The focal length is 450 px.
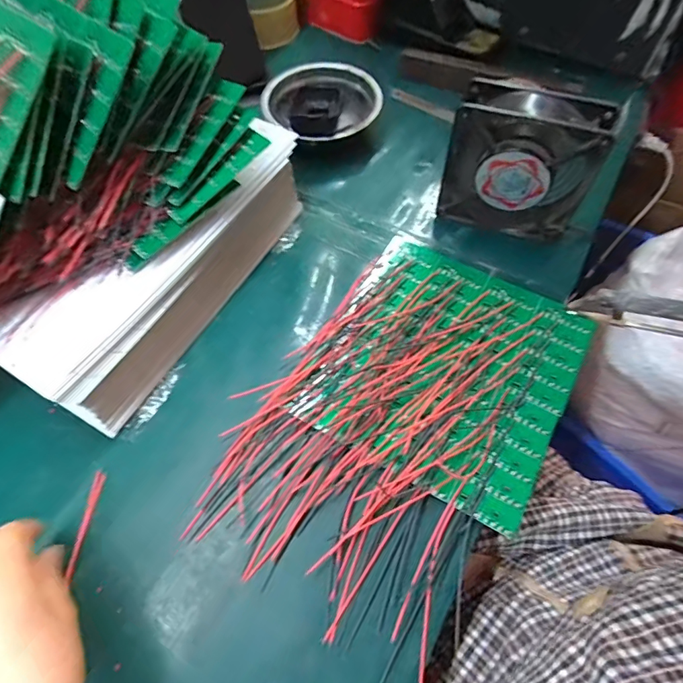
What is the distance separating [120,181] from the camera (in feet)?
1.07

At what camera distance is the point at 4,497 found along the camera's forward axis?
1.081ft

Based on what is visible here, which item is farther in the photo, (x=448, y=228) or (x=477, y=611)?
(x=448, y=228)

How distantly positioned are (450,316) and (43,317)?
31.7cm

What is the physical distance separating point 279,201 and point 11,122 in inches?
10.49

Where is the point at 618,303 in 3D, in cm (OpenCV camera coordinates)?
(18.4, -2.5, 30.1)

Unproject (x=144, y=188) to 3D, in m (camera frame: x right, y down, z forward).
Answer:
(-0.146, -0.114, 0.336)

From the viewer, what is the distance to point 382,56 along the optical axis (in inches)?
22.39

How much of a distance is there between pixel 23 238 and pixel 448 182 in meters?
0.34

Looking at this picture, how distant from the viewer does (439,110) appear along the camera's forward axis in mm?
531

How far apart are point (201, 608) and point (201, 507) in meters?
0.06

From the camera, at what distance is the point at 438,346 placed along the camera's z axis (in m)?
0.37

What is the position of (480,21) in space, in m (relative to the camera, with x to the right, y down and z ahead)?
(0.180, -0.413, 0.583)

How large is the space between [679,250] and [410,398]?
0.79 m

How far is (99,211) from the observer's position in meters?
0.32

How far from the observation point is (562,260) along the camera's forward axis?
1.542 ft

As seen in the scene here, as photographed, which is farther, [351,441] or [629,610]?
[351,441]

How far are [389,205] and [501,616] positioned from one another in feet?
1.24

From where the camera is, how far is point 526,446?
335mm

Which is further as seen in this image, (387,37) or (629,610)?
(387,37)

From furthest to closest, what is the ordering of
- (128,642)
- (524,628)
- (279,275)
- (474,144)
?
1. (279,275)
2. (474,144)
3. (524,628)
4. (128,642)

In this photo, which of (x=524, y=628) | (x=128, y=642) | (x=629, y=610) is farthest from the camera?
(x=524, y=628)

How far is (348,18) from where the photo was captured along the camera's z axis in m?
0.58
